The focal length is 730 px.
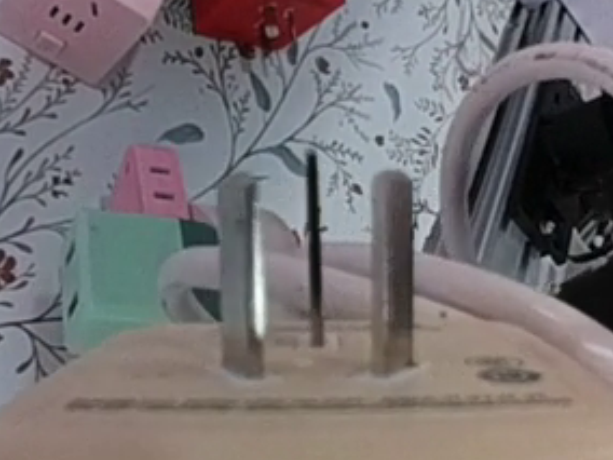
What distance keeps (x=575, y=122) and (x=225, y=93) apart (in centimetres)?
30.6

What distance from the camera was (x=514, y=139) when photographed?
547 mm

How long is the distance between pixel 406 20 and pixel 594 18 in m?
0.315

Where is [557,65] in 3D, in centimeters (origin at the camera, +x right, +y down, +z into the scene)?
(4.7, -3.1, 13.0)

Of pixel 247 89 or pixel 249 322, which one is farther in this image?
pixel 247 89

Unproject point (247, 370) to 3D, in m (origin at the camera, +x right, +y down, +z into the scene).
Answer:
(-0.005, 0.012, 0.063)

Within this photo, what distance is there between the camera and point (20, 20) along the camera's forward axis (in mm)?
291

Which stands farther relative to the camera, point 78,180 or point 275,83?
point 275,83

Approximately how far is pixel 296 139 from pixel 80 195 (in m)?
0.134

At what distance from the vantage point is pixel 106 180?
317mm

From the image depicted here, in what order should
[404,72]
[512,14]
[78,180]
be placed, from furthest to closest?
[512,14] → [404,72] → [78,180]

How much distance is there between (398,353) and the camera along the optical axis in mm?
63

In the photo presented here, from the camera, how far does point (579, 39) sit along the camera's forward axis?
0.710 meters

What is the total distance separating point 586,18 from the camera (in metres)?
0.716

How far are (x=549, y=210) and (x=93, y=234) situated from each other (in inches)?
15.55

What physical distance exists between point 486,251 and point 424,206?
6.5cm

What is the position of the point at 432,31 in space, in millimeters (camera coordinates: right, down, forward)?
(92, -147, 526)

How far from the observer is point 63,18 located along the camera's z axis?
0.288 meters

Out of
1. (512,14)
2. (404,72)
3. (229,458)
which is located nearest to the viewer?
(229,458)

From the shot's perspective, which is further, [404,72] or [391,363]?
[404,72]

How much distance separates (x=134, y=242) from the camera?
23.4 cm

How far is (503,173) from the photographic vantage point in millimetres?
523

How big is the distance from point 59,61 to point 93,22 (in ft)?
0.114
